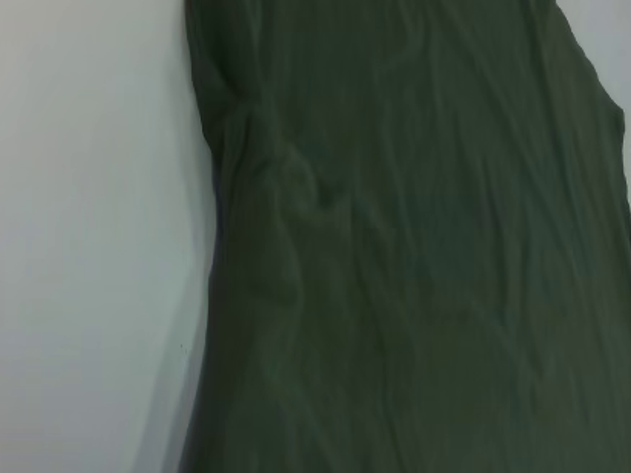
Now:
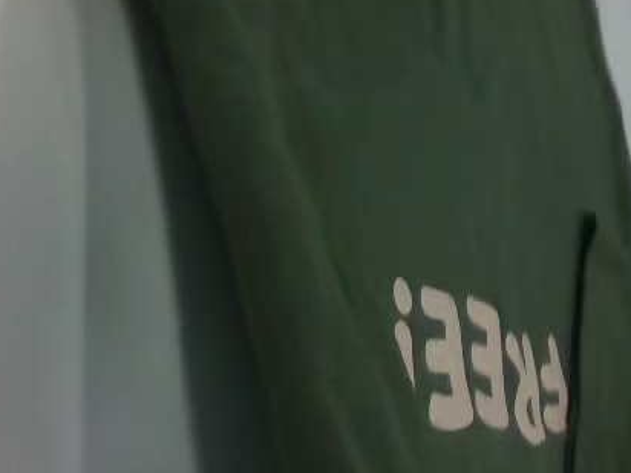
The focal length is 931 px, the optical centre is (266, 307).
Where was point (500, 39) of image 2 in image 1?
[565, 437]
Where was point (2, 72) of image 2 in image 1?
out of view
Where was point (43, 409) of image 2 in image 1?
out of view
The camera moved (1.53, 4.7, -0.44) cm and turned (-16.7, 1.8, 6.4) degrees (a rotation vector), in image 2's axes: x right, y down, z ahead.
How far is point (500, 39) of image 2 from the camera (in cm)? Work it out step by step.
In image 1: (565, 437)
Lens distortion: small
Corrected for the turn = (565, 437) rotated by (16.7, -1.8, -6.4) degrees = (532, 132)
Parallax in y = 132 − 39 = 93 px
Pixels from centre = 132 − 307 = -175 px
Depth = (focal length × move down − pixels from centre × move ahead) / parallax = (931 × 4.7 − (-175) × (-0.44)) / 93 = (4375.7 − 77) / 93 = 4298.7 / 93 = 46.2 cm
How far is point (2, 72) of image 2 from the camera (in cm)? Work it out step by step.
In image 1: out of view, so can't triangulate
Estimated depth ≈ 20.1 cm
